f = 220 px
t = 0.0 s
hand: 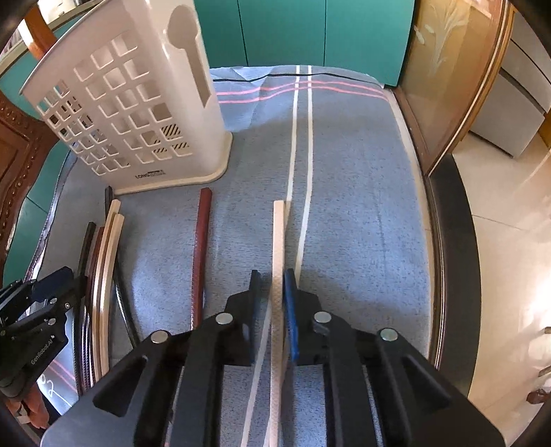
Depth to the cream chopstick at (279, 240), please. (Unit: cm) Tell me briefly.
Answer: Looks like 13.2cm.
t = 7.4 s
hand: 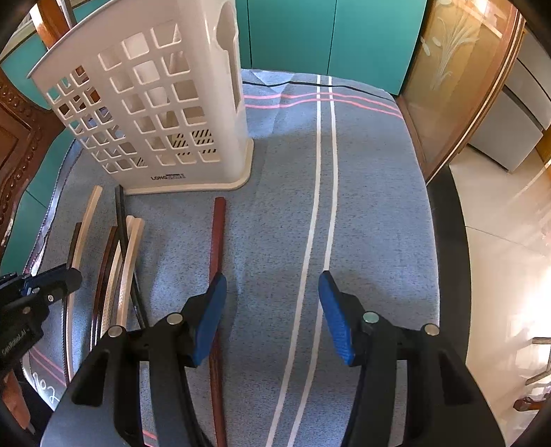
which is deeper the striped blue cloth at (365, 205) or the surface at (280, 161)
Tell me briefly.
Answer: The surface at (280, 161) is further away.
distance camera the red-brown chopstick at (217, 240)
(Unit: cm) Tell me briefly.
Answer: Roughly 14.4cm from the viewpoint.
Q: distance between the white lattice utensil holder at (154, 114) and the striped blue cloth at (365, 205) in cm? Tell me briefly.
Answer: I'd say 15.2cm.
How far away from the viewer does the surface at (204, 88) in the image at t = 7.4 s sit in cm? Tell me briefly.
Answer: Roughly 8.9cm from the viewpoint.
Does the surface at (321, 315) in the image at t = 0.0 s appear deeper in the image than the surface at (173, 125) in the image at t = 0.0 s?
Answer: no
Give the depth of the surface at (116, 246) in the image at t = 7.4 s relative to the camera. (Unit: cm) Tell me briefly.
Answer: I'd estimate 14.6cm.
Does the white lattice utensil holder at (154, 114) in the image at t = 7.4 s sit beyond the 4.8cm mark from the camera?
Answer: yes
